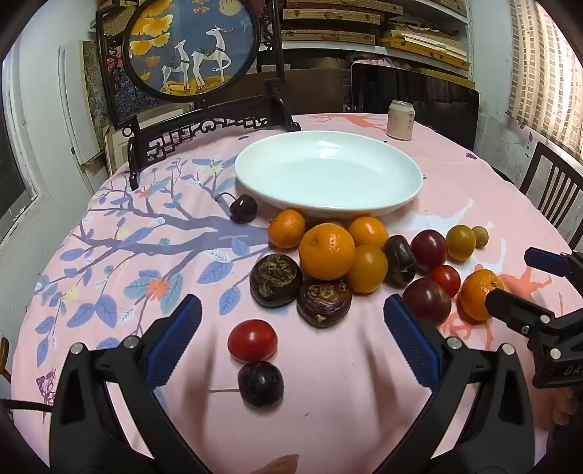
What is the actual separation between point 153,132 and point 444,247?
526mm

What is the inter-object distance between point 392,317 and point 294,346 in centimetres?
7.6

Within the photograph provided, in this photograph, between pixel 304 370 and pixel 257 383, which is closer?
pixel 257 383

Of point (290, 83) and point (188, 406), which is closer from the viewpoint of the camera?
point (188, 406)

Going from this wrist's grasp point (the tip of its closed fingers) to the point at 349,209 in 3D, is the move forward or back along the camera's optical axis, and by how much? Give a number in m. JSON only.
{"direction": "forward", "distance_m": 0.063}

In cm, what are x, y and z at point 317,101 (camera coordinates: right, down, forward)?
(14.2, -69.9, 105.5)

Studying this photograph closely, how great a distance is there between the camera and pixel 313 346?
14.1 cm

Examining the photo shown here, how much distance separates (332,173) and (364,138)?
4.64 inches

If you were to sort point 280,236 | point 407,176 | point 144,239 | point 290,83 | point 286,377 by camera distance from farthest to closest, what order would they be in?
1. point 290,83
2. point 407,176
3. point 144,239
4. point 280,236
5. point 286,377

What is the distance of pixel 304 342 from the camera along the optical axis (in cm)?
14.4

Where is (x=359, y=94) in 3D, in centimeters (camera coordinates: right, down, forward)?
(35.3, -71.1, 97.6)

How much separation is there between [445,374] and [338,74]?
1285 mm

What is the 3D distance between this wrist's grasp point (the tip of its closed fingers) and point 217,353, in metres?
0.075

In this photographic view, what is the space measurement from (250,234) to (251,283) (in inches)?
2.86

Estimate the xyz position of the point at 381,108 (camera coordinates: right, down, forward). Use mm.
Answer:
(497, -679, 1030)

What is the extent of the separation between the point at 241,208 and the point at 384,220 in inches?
6.23

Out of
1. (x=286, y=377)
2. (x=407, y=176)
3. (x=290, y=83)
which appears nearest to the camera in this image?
(x=286, y=377)

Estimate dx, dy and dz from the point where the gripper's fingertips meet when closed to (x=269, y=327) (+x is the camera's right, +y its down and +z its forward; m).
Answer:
(-0.013, 0.026, 0.001)

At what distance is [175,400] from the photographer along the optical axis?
0.106m

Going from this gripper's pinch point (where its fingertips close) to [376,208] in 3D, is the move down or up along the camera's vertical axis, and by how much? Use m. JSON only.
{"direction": "up", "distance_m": 0.056}

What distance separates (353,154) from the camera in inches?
14.07

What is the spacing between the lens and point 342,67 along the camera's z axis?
38.82 inches

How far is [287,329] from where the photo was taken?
0.153 meters

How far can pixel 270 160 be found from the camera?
33.8 centimetres

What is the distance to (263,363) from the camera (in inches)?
4.41

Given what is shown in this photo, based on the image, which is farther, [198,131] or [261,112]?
[261,112]

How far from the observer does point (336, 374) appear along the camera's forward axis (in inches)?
4.87
